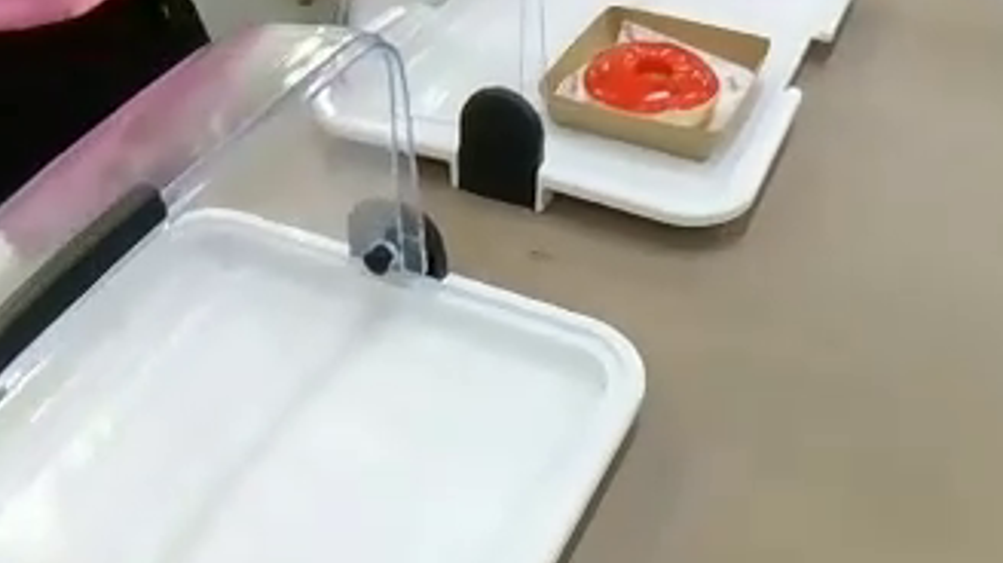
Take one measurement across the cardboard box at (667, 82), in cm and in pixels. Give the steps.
Physical span ≈ 14.0 cm
Edge pixels: (564, 55), (750, 104)
Span in pixels = √((750 - 564)² + (104 - 55)²) = 192 px
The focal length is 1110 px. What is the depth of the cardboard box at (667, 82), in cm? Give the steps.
Depth = focal length · physical span / span in pixels = 1110 · 14.0 / 192 = 80.9 cm
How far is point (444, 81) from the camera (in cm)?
67.6
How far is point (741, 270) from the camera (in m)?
0.650
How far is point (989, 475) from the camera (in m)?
0.543
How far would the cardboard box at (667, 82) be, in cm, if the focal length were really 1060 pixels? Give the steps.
Depth = focal length · physical span / span in pixels = 1060 · 14.0 / 192 = 77.3 cm
